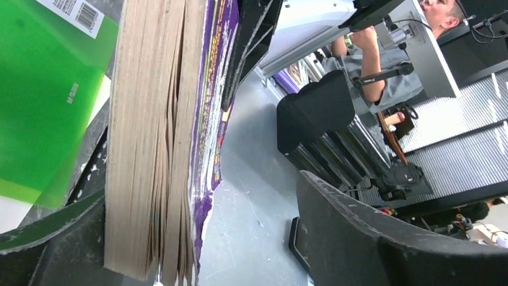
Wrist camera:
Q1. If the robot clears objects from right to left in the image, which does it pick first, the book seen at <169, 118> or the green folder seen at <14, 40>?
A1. the book

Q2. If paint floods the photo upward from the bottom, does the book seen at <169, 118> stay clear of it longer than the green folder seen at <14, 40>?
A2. no

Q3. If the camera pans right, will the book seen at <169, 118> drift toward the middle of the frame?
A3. no

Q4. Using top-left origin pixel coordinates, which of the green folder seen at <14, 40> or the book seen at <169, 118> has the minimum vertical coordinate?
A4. the green folder

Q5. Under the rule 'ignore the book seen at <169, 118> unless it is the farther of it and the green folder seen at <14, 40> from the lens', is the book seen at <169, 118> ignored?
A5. yes

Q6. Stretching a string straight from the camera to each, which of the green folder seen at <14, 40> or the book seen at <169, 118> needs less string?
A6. the book

